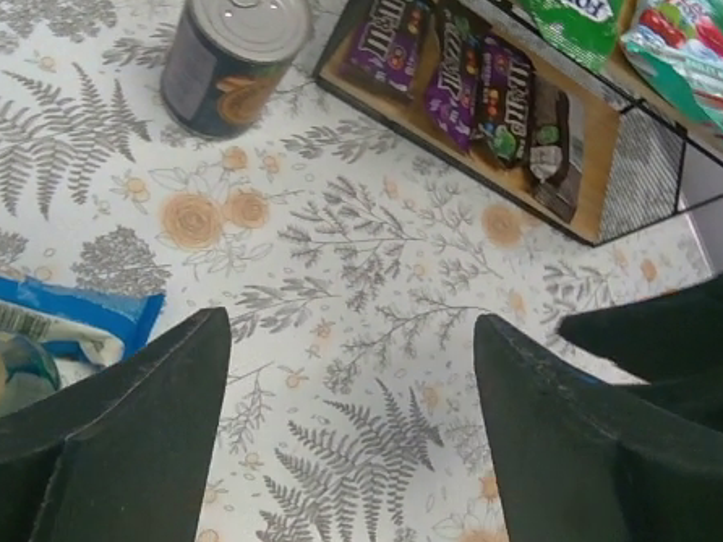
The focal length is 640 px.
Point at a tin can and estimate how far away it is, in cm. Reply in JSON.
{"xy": [231, 39], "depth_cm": 35.6}
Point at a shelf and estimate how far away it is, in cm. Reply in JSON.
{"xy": [642, 171], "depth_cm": 64.6}
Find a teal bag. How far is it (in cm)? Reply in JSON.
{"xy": [701, 25], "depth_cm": 40.7}
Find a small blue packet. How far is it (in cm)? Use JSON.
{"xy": [36, 317], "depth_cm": 33.7}
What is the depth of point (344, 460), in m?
0.43
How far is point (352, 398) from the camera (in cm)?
44.4
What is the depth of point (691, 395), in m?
0.22
